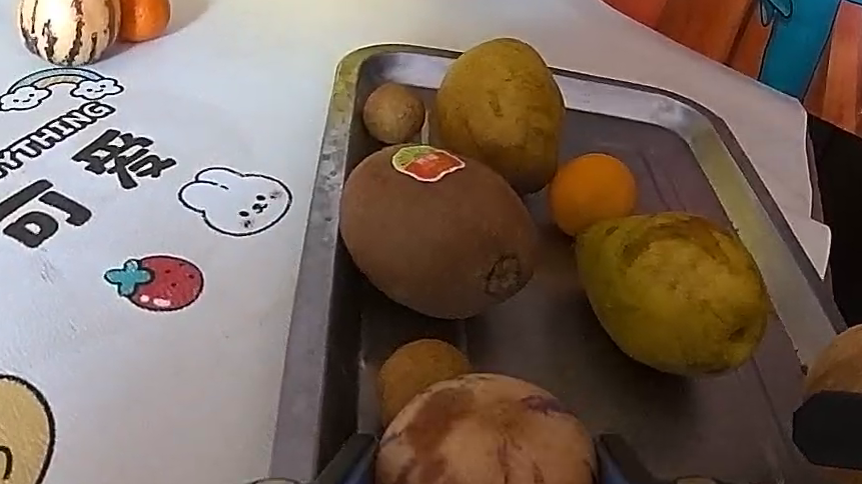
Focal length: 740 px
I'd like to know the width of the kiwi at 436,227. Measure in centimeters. I'd put it at 6.2 cm.
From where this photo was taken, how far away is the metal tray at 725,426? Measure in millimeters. I'd estimate 233 mm.
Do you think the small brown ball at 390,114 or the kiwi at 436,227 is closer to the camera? The closer one is the kiwi.
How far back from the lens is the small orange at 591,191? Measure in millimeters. I'd estimate 278 mm.
